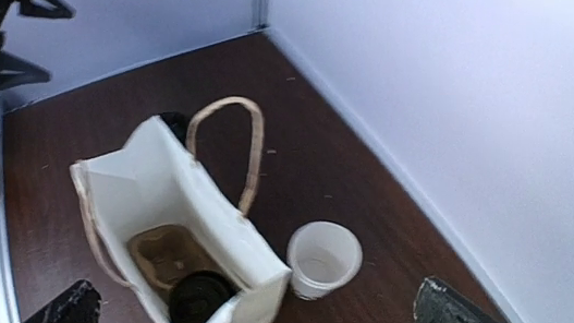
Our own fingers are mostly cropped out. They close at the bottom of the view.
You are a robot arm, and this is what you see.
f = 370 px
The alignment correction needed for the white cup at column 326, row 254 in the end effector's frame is 9.5 centimeters to the right and 27.4 centimeters down.
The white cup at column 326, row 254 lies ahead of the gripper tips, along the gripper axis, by 28.4 centimeters.
